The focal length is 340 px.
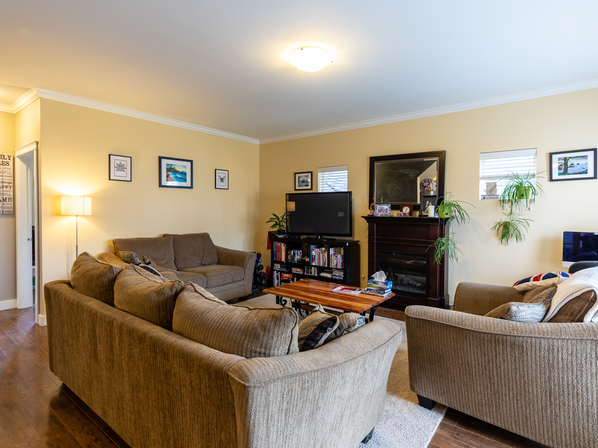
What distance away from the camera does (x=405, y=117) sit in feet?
14.7

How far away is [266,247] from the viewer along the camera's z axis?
6.09 m

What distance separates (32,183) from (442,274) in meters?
5.34

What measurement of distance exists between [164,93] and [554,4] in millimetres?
3489

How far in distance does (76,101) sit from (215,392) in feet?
13.3

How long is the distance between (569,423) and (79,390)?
106 inches

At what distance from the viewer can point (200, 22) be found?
2351mm

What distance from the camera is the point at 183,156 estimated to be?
5029mm

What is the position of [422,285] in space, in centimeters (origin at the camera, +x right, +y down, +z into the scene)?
(159, 79, 432)

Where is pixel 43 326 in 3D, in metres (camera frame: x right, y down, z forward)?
(-2.73, 1.10, 3.67)

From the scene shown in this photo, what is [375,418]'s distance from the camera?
5.79 ft

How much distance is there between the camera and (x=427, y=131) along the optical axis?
436 cm

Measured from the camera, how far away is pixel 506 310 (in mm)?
1769

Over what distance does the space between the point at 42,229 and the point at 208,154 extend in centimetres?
242

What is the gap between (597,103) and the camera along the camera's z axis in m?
3.32

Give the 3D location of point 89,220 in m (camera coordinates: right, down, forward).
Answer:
(-2.50, -0.04, 4.08)

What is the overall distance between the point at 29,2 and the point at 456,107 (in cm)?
410

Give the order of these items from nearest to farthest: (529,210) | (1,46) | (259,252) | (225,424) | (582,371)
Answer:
1. (225,424)
2. (582,371)
3. (1,46)
4. (529,210)
5. (259,252)

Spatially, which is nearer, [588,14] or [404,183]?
[588,14]

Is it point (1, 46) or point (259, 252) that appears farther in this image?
point (259, 252)

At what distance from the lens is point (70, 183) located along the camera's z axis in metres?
3.92

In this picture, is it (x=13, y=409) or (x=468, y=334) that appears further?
(x=13, y=409)

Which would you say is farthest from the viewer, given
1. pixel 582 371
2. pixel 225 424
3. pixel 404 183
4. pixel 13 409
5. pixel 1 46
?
pixel 404 183
